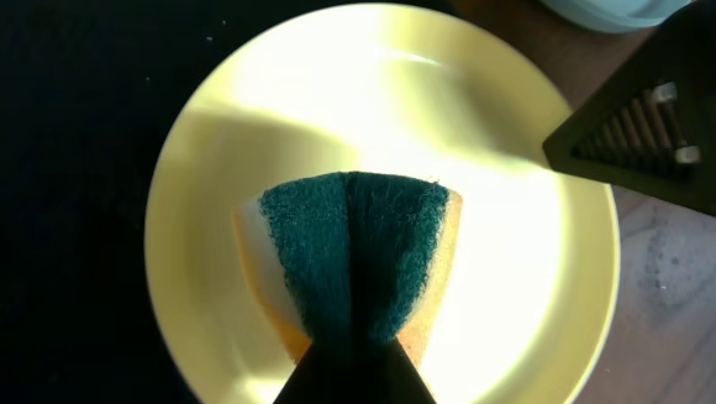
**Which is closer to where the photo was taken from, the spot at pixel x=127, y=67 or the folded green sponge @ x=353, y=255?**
the folded green sponge @ x=353, y=255

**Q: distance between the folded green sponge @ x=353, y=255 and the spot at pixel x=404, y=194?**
about 0.7 in

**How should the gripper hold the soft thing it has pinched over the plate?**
Squeeze it gently but firmly near the pinched middle so it doesn't slip or spring open.

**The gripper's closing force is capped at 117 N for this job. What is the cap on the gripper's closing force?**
117 N

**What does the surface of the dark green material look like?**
It looks rough and fuzzy, like a scouring pad.

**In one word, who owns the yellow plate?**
Unknown

